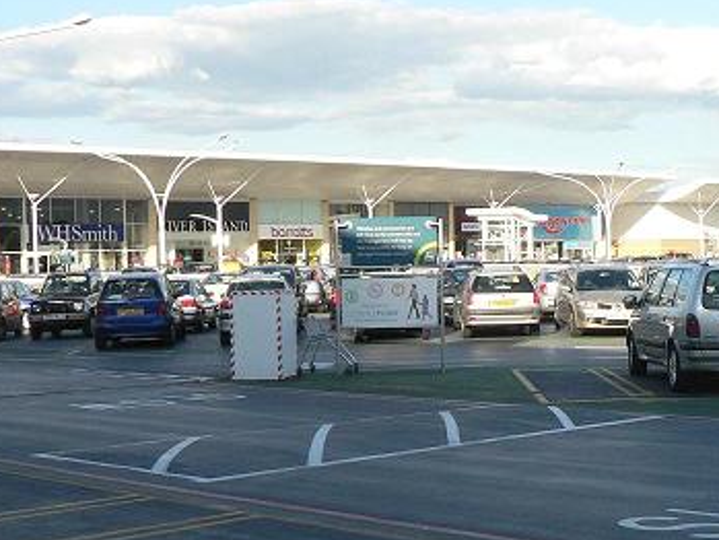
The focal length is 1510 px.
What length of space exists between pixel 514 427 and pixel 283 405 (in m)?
4.58

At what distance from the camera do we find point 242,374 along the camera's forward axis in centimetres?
2499

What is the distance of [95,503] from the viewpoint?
39.5 feet

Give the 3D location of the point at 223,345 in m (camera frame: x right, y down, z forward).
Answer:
(-3.05, 1.70, 34.28)

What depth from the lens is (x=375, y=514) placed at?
36.4 feet

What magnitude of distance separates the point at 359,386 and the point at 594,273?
14756 mm

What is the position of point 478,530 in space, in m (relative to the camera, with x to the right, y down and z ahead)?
(0.82, 1.79, 10.26)

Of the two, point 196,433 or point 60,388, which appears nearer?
point 196,433

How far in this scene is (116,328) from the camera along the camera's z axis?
35.9 meters

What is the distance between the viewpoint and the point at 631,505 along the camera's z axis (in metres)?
11.1

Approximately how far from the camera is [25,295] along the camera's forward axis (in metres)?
50.7

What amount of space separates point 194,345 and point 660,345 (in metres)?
18.6

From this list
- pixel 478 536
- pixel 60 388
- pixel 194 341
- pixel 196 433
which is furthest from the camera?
pixel 194 341

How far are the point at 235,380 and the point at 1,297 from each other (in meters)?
19.7

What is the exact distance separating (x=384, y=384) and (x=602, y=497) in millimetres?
11747

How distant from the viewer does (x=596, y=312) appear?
34.9 meters

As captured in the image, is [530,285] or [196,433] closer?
[196,433]

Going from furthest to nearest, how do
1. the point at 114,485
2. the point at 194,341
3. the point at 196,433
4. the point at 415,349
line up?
1. the point at 194,341
2. the point at 415,349
3. the point at 196,433
4. the point at 114,485

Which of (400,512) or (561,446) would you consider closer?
(400,512)

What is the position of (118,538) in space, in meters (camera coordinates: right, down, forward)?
(-1.65, 1.84, 10.40)

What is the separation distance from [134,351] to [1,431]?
17.5 meters

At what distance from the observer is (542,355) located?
2904 cm

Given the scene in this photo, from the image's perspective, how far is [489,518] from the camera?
10757mm
